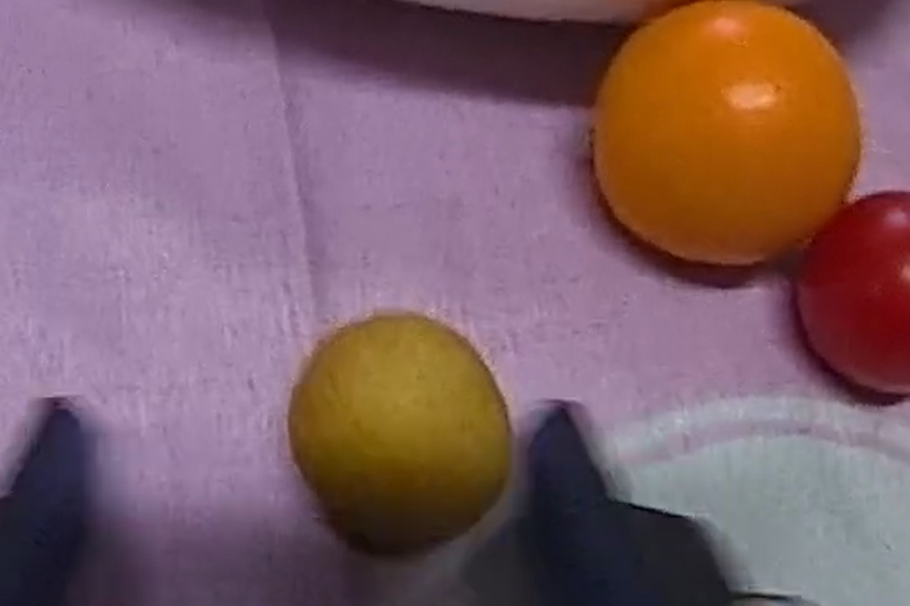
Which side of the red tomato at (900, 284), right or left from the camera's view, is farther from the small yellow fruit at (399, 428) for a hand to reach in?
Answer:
right
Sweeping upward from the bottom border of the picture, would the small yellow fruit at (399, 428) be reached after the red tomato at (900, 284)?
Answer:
no
